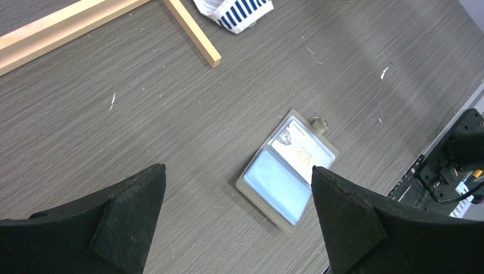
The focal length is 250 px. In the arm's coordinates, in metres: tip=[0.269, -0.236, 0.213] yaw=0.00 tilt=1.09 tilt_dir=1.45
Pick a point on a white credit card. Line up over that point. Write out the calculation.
White credit card: pixel (294, 145)
Going straight down, the gripper lands at: (206, 180)
Error right in the image ≈ 0.127 m
Error up in the image ≈ 0.052 m
Image right, in the arm's axes = (cos(yaw), sin(yaw)) = (cos(0.00), sin(0.00)) = (1.000, 0.000)
Image up, in the arm's axes = (-sin(yaw), cos(yaw)) = (0.000, 1.000)
Move = error right * image right + error up * image up = 0.127 * (1.000, 0.000) + 0.052 * (0.000, 1.000) = (0.127, 0.052) m
Target = tip + move = (0.269, -0.236) + (0.127, 0.052) = (0.396, -0.184) m
Length of the move = sqrt(0.127^2 + 0.052^2) = 0.137 m
Lined up before the move (within 0.02 m)? 0.137 >= 0.02, so no
